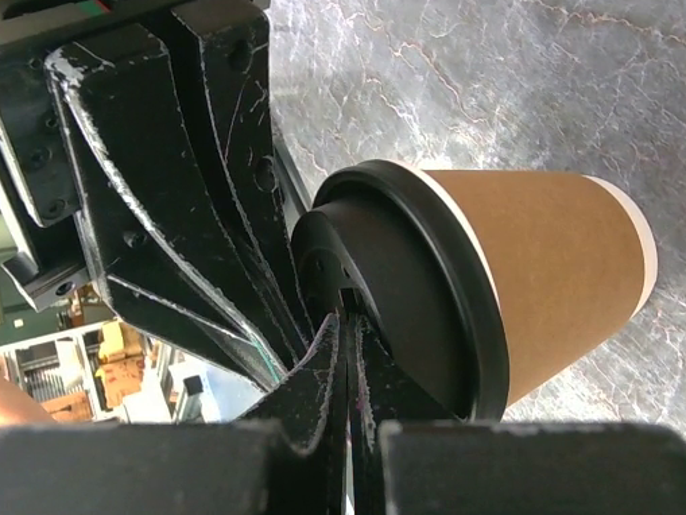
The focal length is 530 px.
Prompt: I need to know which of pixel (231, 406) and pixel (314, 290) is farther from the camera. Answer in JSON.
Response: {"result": "pixel (231, 406)"}

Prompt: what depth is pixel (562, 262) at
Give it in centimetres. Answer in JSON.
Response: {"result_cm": 14.3}

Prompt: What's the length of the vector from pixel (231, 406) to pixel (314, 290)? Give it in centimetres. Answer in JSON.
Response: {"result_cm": 58.6}

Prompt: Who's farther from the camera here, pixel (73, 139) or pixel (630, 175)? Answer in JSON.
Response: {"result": "pixel (630, 175)"}

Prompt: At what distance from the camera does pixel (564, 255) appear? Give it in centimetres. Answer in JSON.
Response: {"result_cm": 14.4}

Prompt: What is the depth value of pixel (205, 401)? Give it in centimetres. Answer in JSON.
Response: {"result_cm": 83.2}

